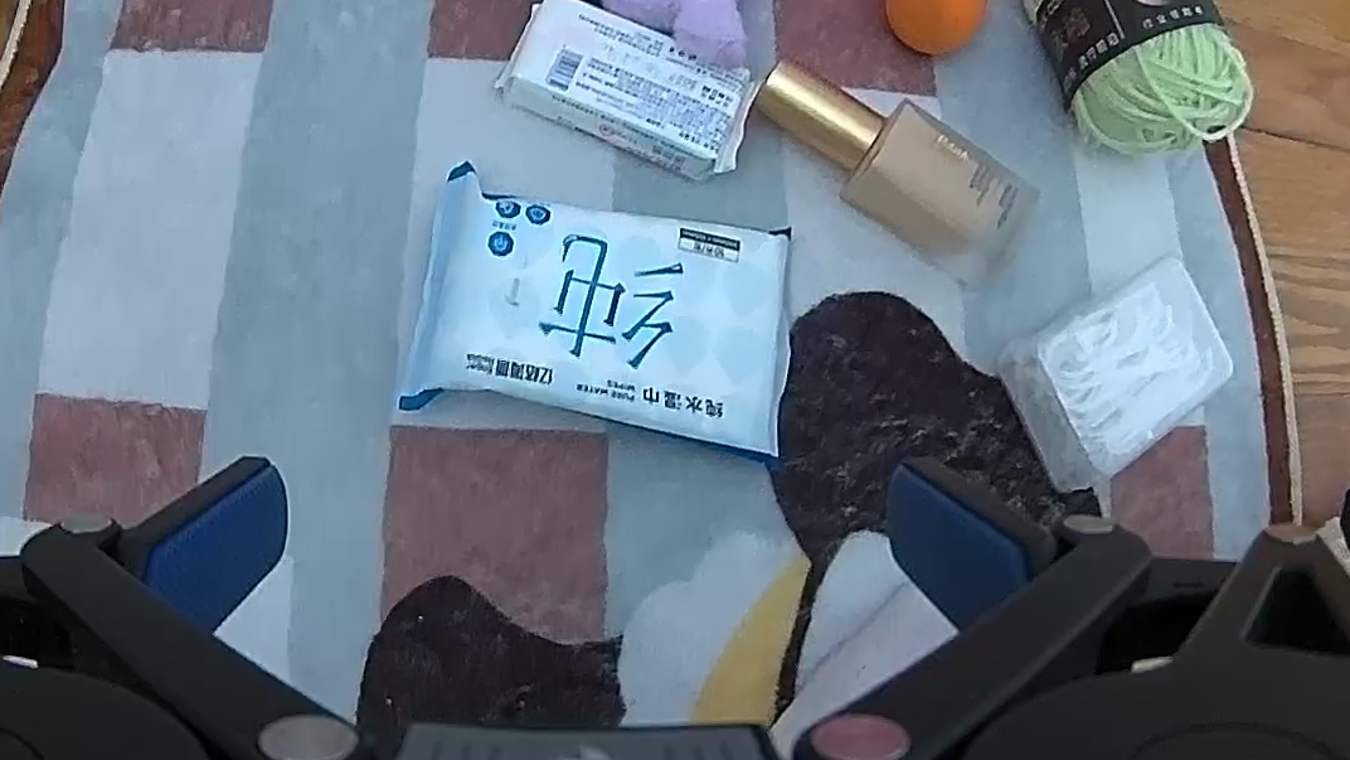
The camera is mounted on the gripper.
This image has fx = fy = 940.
Does the small white packet come in narrower than 8.8 cm? (Y/N)
=> Y
quick one: does the blue wipes pack move right or left to get to the foundation bottle?
=> right
Would a person carrying the orange sponge over to the small white packet have to move it toward the right or the left side of the photo?
=> left
Taking the green yarn ball as the fixed target, in which direction, right or left, must the foundation bottle travel within the frame?
=> right
To get the blue wipes pack to the small white packet, which way does it have to go in the frame: down or up?
=> up
